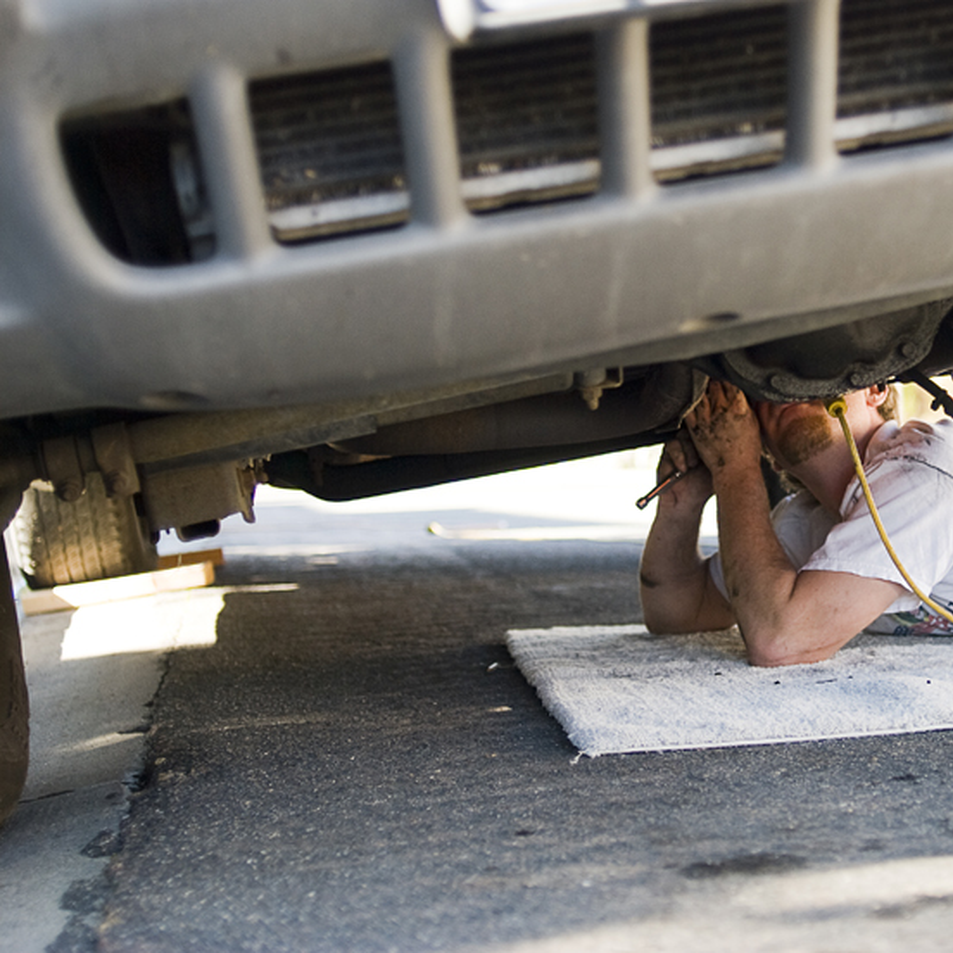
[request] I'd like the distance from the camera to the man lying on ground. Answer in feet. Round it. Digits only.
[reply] 8
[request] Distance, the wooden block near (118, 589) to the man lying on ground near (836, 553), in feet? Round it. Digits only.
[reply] 6
